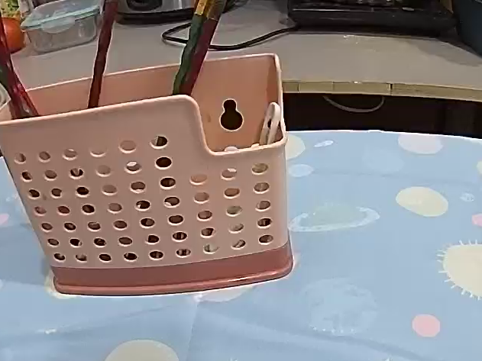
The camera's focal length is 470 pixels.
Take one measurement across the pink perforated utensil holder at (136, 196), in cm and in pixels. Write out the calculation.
Actual size ≈ 15.9 cm
Edges: (131, 70), (161, 293)
Size in the image = √((161 − 131)² + (293 − 70)²) = 225 px
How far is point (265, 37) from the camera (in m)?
0.676
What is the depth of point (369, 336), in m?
0.289
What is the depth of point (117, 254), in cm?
32.4
